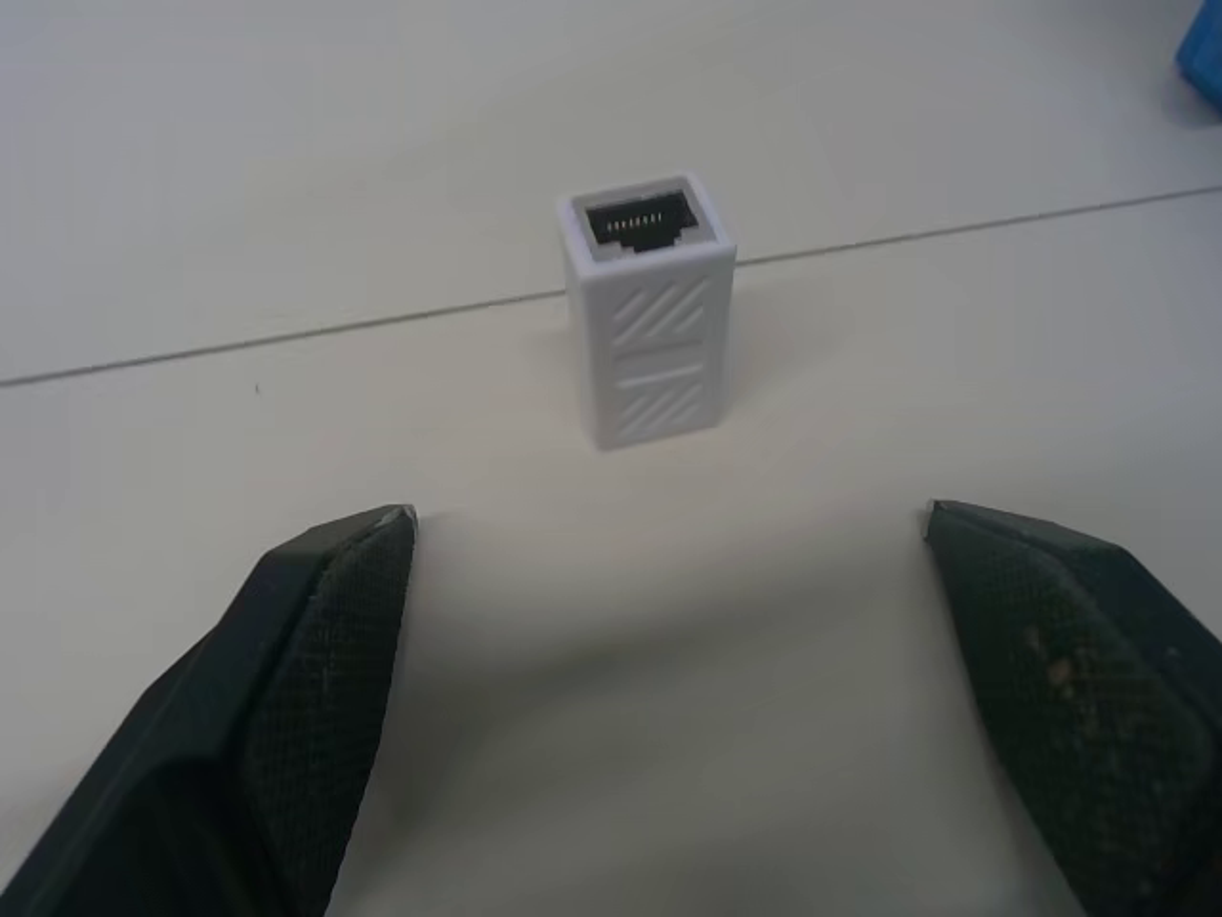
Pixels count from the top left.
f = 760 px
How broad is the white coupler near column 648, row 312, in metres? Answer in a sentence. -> From the image, the width of the white coupler near column 648, row 312 is estimated at 0.021 metres.
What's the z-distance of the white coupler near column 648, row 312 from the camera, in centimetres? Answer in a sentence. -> The white coupler near column 648, row 312 sits 10.0 centimetres from the camera.
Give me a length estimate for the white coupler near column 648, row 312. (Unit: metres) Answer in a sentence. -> Tip to tip, the white coupler near column 648, row 312 measures about 0.038 metres.
